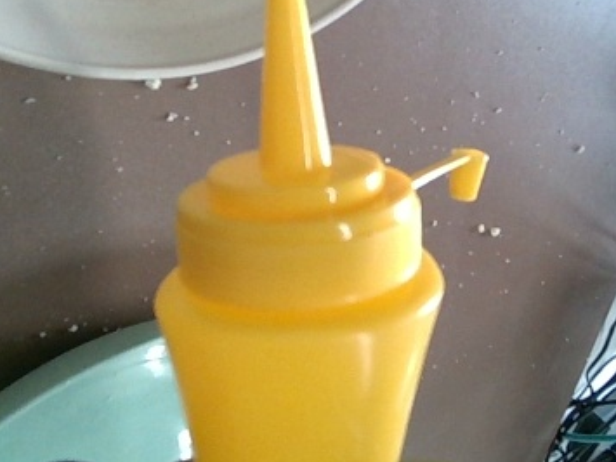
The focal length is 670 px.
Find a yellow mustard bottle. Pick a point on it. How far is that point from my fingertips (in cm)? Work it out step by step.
Where the fingertips would meet: at (333, 433), depth ≈ 16.4 cm
Yellow mustard bottle: at (297, 303), depth ≈ 8.6 cm
Ahead = object depth - fingertip depth = 8.6 - 16.4 = -7.8 cm
Right of the fingertips ≈ 0.1 cm
Down from the fingertips ≈ -4.5 cm
Distance = sqrt(ahead^2 + right^2 + down^2) = sqrt((-7.8)^2 + 0.1^2 + (-4.5)^2) = 9.0 cm
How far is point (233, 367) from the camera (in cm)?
8.5
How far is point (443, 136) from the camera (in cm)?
32.1
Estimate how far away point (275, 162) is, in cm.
9.2
